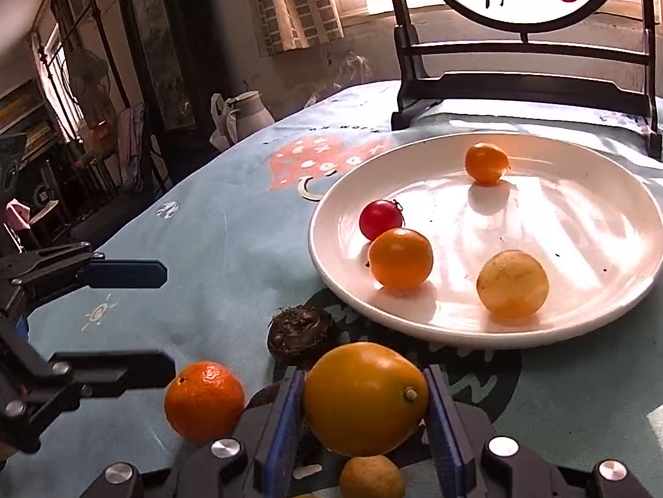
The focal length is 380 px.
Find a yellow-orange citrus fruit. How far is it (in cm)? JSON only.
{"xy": [364, 398], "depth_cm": 10.1}
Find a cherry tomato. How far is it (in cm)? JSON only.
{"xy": [380, 218], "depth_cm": 26.3}
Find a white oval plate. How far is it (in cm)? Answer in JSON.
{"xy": [614, 188], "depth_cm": 24.8}
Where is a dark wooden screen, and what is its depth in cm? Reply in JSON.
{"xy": [523, 86], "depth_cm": 42.4}
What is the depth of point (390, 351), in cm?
11.3
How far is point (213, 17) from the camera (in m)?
1.237
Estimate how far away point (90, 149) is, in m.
2.186
